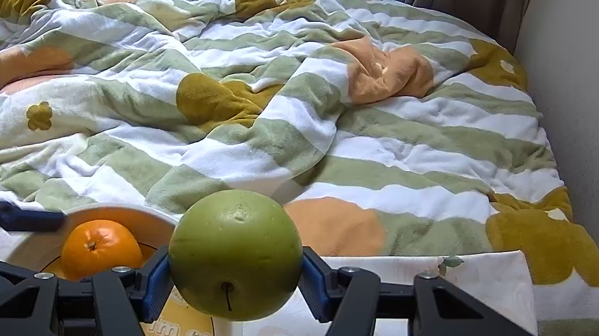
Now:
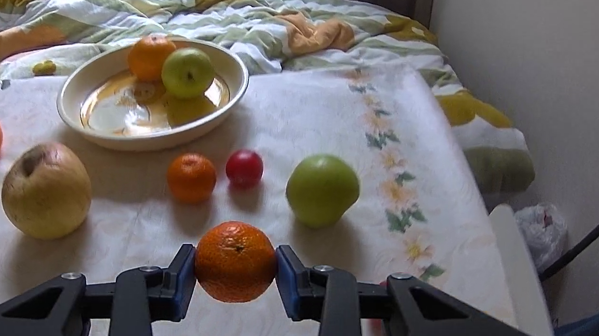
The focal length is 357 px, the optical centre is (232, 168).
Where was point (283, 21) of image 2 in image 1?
[343, 53]
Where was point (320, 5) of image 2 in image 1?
[390, 18]
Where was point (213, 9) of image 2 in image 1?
[257, 19]
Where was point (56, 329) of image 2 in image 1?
on the gripper
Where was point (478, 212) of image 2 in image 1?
out of view
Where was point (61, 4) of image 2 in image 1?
[66, 20]
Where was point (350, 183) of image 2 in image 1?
out of view
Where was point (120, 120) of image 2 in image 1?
out of view
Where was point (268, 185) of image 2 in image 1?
out of view
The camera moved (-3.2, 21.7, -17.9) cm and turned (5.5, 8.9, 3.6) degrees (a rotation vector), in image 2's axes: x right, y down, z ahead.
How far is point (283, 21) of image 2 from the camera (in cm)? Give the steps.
Same point in image 1: (343, 53)
Lens distortion: too large to triangulate
Depth ≈ 87.3 cm
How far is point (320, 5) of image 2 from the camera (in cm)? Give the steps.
Same point in image 1: (390, 18)
Lens distortion: too large to triangulate
Depth ≈ 111.7 cm
